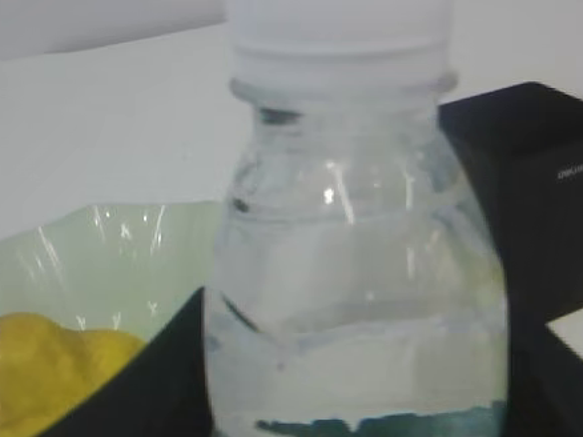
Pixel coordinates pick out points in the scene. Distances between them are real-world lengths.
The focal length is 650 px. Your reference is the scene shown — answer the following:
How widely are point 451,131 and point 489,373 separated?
22.5 cm

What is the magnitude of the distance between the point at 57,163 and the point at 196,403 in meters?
0.530

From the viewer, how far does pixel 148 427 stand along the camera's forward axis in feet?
0.259

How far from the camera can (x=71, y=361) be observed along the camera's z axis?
10.04 inches

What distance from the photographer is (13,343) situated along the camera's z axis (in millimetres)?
245

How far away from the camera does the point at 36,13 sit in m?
0.867

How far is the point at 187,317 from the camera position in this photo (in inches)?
4.19

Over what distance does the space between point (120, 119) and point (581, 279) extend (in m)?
0.469

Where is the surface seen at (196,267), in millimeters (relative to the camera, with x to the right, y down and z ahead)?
(-52, 26, 368)

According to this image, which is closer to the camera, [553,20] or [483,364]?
[483,364]

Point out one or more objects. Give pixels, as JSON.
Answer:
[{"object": "bottle", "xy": [356, 264]}]

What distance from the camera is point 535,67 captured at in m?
0.626

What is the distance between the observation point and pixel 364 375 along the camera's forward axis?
0.302 feet

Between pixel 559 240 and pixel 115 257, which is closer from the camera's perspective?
pixel 559 240

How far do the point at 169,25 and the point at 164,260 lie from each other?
627mm

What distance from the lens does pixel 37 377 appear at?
0.807 ft

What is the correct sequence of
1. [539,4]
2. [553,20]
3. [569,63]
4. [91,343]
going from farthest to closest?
1. [539,4]
2. [553,20]
3. [569,63]
4. [91,343]

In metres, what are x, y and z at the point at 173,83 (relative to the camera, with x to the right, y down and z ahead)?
(-0.129, -0.148, 0.720)
